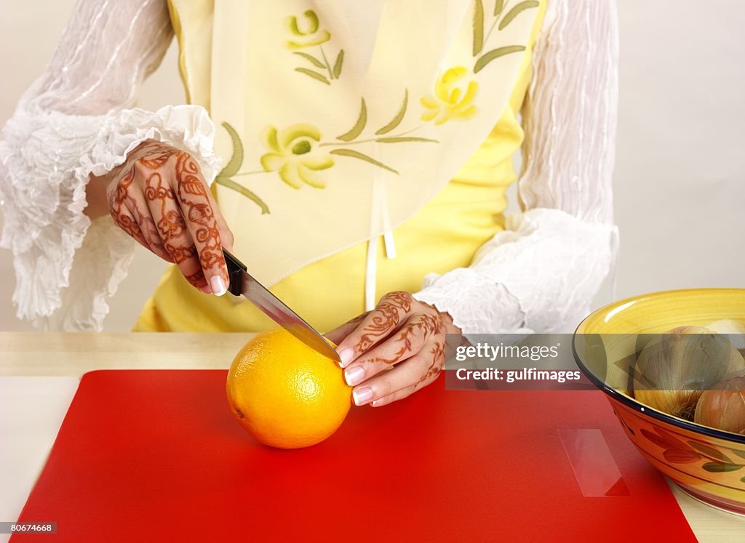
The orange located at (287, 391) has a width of 8.3cm.
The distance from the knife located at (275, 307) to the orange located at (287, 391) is 6.1cm.
